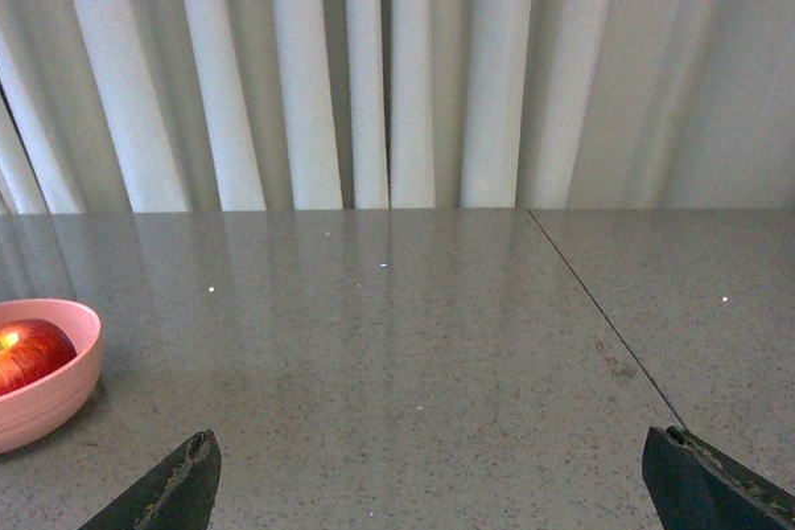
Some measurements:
Operator: Exercise: find the lateral displacement from the fingertips to the apple at <7, 357>.
Robot: 22.9 centimeters left.
Operator: How far am I from the bowl at <4, 423>, measured at the fingertips?
Robot: 28.1 centimeters.
Operator: How far does the arm still need to advance before the fingertips are even with the apple at <7, 357>?
Robot: 18.4 centimeters.
